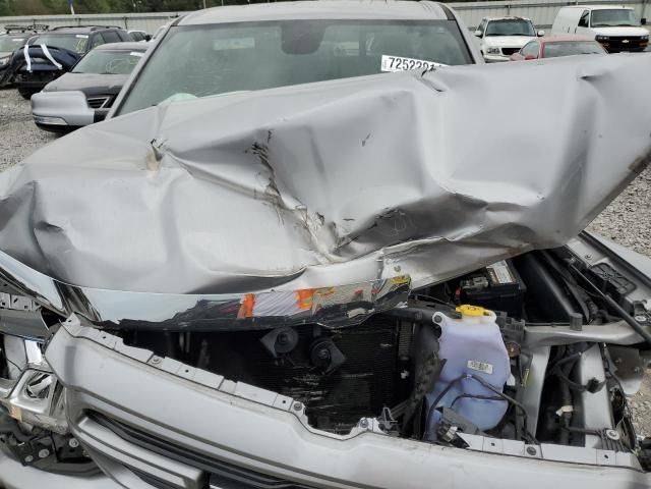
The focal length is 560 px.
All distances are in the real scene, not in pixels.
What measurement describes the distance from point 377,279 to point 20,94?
504 inches

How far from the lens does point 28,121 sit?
9781 millimetres

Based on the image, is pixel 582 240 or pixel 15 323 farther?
pixel 582 240

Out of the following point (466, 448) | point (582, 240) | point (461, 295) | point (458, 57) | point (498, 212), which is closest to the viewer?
point (466, 448)

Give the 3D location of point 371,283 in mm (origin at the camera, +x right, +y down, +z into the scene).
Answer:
(118, 100, 1426)

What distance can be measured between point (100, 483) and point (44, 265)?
0.60 metres

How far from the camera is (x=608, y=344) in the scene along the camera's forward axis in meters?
1.70

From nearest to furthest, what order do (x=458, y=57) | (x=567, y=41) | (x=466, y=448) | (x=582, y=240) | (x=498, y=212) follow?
(x=466, y=448) → (x=498, y=212) → (x=582, y=240) → (x=458, y=57) → (x=567, y=41)

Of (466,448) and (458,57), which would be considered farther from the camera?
(458,57)

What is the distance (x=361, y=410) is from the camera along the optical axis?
5.55 ft

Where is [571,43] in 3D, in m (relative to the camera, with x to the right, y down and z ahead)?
(4.97, -4.07, 11.30)

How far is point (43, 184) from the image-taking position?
5.36 feet

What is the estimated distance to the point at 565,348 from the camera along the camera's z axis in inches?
64.1

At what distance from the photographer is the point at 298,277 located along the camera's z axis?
4.80 ft

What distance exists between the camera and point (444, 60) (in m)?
2.73

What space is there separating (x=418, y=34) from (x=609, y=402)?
2036 mm

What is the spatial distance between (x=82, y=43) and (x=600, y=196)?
1271 centimetres

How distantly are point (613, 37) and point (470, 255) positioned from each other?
53.0 ft

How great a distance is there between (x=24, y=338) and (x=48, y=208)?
0.42 meters

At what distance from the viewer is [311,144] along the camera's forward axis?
66.2 inches

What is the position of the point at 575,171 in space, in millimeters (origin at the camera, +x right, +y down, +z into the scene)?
(677, -197, 1513)

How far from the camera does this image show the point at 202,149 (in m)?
1.72
